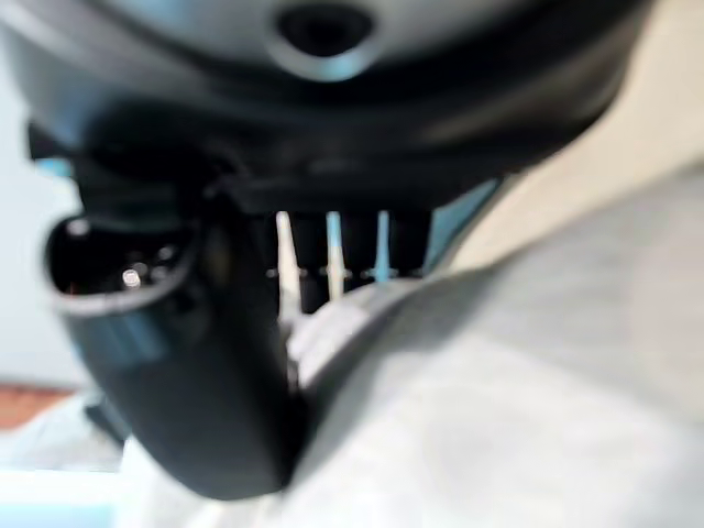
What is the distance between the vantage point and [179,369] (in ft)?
0.193

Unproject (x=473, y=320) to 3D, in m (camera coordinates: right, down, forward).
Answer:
(0.027, 0.010, 0.074)

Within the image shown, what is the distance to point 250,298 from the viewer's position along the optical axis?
0.065 meters

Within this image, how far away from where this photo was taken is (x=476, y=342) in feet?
0.229

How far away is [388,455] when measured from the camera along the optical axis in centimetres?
6.5

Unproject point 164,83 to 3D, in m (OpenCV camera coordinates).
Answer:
(-0.024, -0.025, 0.043)

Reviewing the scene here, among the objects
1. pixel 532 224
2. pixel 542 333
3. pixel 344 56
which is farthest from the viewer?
pixel 532 224

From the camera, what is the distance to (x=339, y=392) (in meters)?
0.086

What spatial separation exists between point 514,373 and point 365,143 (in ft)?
0.162

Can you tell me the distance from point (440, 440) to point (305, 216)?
0.101m

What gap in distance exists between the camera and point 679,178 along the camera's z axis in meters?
0.076

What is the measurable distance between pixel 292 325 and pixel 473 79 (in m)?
0.123

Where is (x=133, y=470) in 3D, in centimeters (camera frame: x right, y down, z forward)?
(-8.8, 7.9, 13.4)

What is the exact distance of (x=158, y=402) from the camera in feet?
0.208

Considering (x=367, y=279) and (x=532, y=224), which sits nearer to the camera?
(x=367, y=279)

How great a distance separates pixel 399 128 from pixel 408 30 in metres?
0.012

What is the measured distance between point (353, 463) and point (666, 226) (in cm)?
8.0

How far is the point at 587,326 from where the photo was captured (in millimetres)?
60

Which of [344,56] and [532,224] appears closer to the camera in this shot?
[344,56]

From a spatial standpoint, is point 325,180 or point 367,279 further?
point 367,279

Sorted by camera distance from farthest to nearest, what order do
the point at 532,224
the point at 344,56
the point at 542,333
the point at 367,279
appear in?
1. the point at 532,224
2. the point at 367,279
3. the point at 542,333
4. the point at 344,56

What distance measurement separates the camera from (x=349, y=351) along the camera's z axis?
3.72 inches
